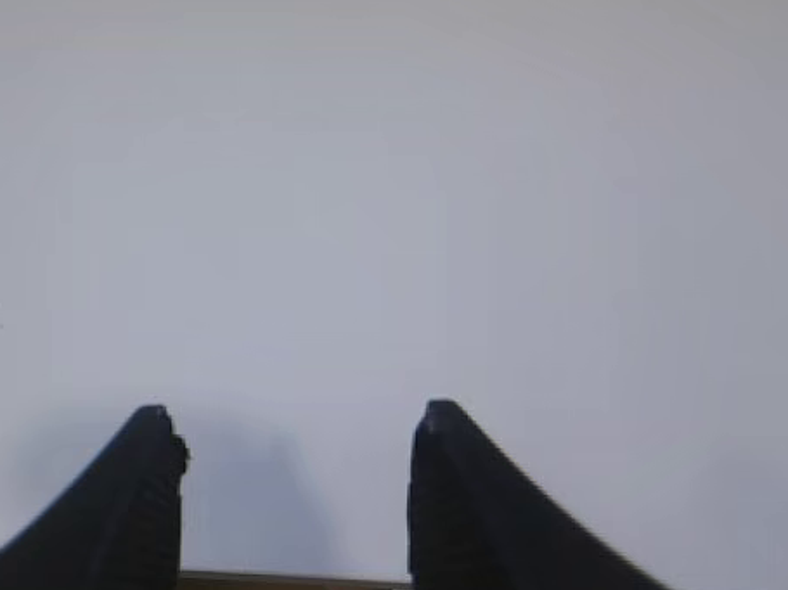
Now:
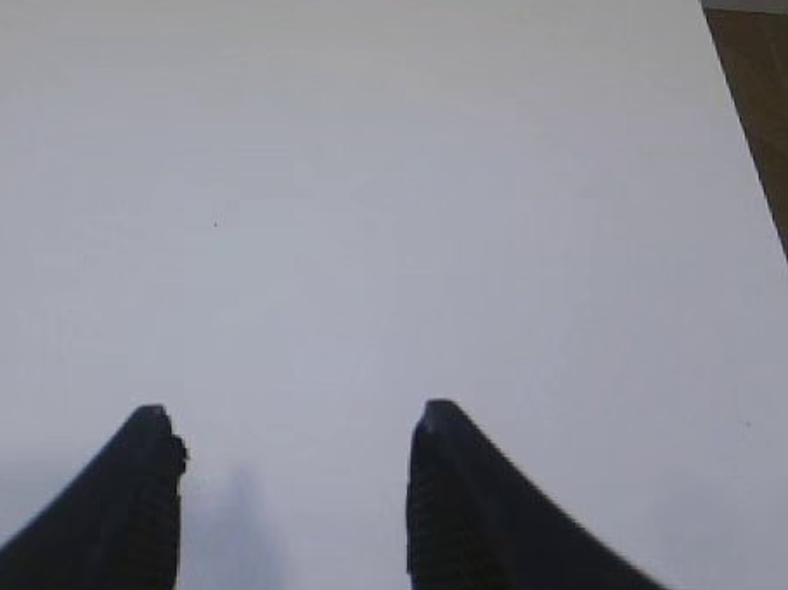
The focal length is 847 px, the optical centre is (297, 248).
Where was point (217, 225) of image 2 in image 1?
[278, 169]
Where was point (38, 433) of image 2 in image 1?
[113, 372]
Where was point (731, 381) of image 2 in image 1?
out of view
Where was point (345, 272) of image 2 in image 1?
[407, 212]
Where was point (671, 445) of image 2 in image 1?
[745, 380]
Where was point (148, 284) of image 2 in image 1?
[212, 228]
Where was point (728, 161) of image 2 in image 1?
out of view
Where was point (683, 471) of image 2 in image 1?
[757, 406]
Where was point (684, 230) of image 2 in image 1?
[761, 162]
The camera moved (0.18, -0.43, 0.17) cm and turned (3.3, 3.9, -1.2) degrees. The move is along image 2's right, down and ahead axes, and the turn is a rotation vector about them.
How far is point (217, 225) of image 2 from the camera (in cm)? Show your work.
Match in image 1: (278, 169)
Lens distortion: small
Without the rotation = (278, 169) rotated by (-3.3, -3.9, 1.2) degrees = (221, 217)
Parallax in y = 217 − 225 = -8 px, too small to triangulate
Estimated depth ≈ 39.0 cm
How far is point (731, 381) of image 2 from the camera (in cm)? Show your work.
Match in image 1: out of view, so can't triangulate
Estimated depth ≈ 37.0 cm
